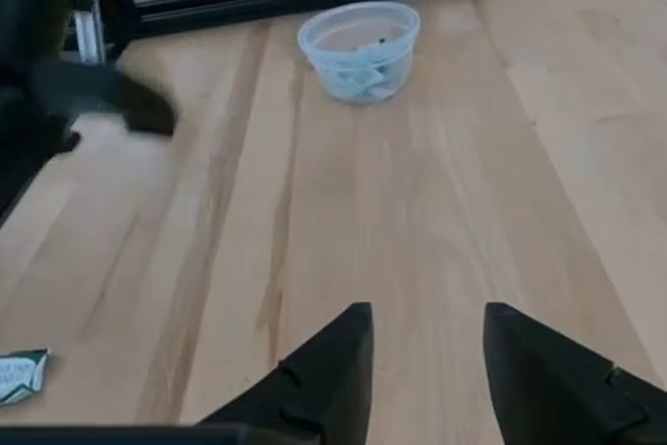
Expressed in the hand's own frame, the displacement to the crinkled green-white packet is 8.5 inches to the left, 4.5 inches down and 5.3 inches forward.
